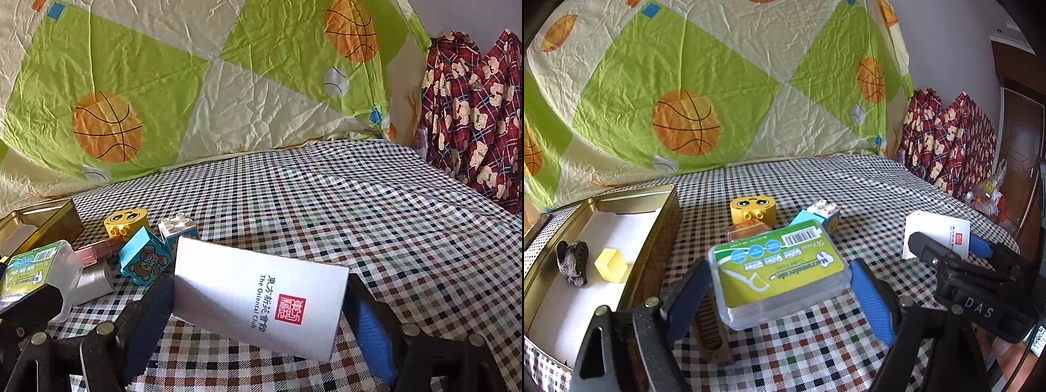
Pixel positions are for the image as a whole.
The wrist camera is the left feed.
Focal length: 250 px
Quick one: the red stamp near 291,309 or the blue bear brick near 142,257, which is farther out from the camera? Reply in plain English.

Of the blue bear brick near 142,257 and the red stamp near 291,309, the one sitting further away is the blue bear brick.

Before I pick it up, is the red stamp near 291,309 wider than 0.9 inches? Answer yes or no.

No.

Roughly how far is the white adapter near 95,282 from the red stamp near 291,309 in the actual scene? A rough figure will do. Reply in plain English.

A string stretched from the white adapter near 95,282 to the red stamp near 291,309 would measure 7 inches.

